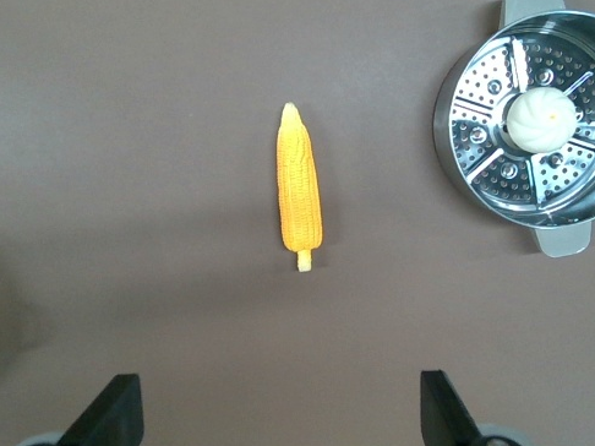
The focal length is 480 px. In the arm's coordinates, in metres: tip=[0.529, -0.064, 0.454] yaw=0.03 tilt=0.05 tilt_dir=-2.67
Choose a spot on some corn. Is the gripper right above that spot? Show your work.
Corn: at (300, 195)
Spot straight below the gripper: (316, 208)
Offset right in the picture ≈ -0.018 m
Offset up in the picture ≈ 0.018 m
Picture right, in the arm's axes = (cos(yaw), sin(yaw)) = (cos(0.03), sin(0.03)) = (1.000, 0.030)
Picture up, in the arm's axes = (-sin(yaw), cos(yaw)) = (-0.030, 1.000)
Move = offset right × picture right + offset up × picture up = -0.018 × (1.000, 0.030) + 0.018 × (-0.030, 1.000) = (-0.019, 0.017) m
Target = tip + move = (0.529, -0.064) + (-0.019, 0.017) = (0.510, -0.047) m
Distance to move = √((-0.019)² + 0.017²) = 0.025 m
Lined up (within 0.02 m)? 0.025 ≥ 0.02, so no
